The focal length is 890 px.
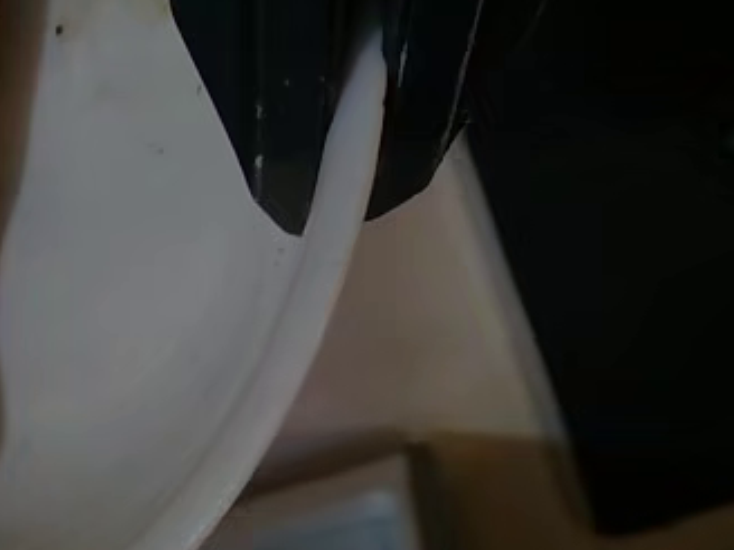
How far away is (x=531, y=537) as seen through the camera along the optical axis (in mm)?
805

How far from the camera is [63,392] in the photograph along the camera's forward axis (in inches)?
5.23

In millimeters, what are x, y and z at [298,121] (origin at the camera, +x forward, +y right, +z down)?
(79, -6, -13)

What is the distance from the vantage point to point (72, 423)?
13.0cm

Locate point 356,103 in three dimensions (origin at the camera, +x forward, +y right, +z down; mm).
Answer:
(78, -1, -15)

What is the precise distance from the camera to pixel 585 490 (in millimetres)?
798

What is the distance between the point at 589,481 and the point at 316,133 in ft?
2.52

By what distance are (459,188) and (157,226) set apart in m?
0.58

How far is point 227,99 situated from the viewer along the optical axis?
0.08 metres

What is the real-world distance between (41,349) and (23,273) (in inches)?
0.53

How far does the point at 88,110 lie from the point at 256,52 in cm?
7.6

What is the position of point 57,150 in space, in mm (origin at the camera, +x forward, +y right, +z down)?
(141, -51, -20)

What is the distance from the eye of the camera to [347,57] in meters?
0.08

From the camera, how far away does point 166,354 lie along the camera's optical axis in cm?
12.5

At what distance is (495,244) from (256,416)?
2.133 ft

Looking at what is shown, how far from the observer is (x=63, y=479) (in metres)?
0.13

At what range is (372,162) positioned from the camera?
0.08 m
